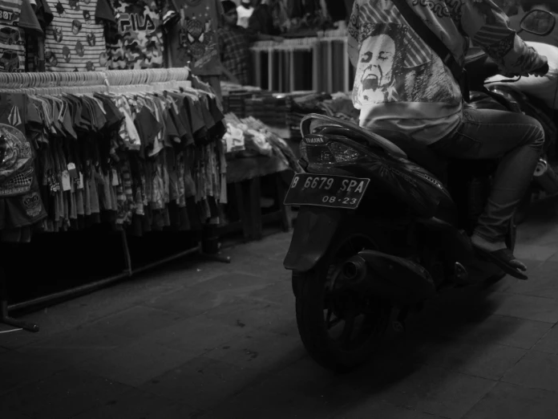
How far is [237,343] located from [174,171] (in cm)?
169

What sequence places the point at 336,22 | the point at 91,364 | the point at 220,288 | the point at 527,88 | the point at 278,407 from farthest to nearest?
the point at 336,22, the point at 527,88, the point at 220,288, the point at 91,364, the point at 278,407

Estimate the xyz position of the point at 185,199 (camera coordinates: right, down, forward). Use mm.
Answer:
(-714, -77, 5350)

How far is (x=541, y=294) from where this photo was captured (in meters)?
4.42

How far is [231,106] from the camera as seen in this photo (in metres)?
7.30

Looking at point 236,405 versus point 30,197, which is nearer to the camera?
point 236,405

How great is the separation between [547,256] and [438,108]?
231 centimetres

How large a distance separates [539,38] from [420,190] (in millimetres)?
3780

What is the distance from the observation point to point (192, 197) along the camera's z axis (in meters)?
5.39

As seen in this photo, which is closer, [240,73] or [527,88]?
[527,88]

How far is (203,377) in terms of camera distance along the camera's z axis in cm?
345

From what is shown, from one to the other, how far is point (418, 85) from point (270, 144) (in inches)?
118

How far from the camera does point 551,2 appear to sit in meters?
6.72

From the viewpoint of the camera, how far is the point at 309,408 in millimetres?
3054

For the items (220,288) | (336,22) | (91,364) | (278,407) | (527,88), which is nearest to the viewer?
(278,407)

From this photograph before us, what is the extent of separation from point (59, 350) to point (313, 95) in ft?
15.0

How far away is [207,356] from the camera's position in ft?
12.2

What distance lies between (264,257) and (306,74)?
3.79 m

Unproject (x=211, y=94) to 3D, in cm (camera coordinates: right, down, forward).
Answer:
(-51, -87, 528)

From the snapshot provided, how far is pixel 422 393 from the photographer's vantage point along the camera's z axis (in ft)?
10.3

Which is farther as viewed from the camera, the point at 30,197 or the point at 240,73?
the point at 240,73

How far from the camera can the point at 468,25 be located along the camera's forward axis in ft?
11.8

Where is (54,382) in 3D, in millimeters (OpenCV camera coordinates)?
(-1115, 860, 3482)
